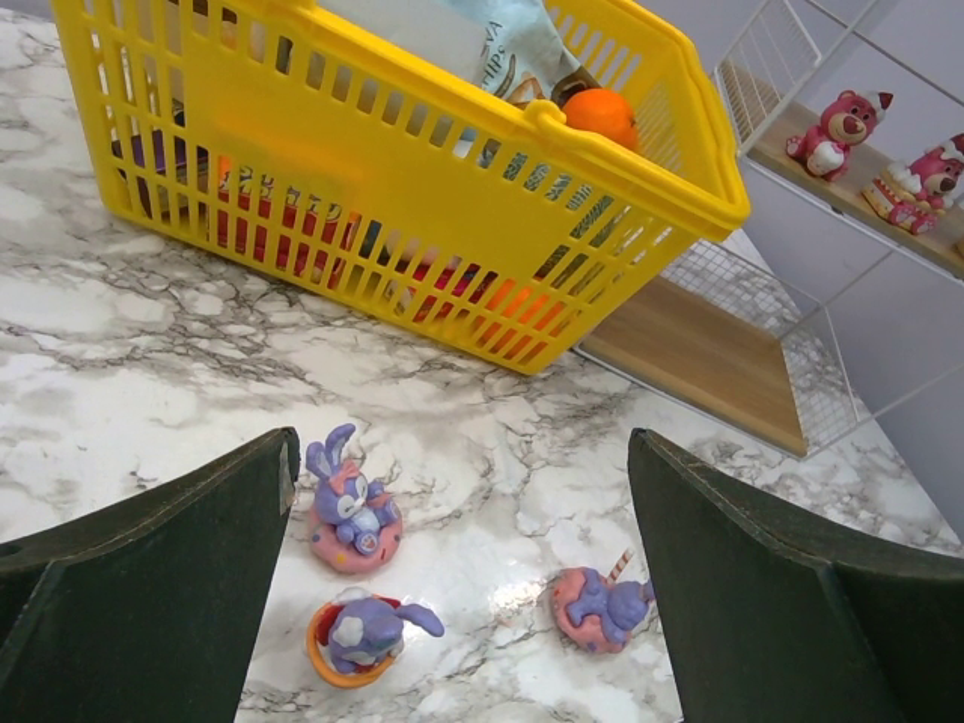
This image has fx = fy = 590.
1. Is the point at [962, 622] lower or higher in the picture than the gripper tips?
Lower.
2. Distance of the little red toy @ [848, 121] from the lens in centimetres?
42.4 cm.
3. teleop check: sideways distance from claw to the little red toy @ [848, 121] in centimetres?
27.0 cm right.
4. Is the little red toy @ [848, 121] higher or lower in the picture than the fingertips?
Higher.
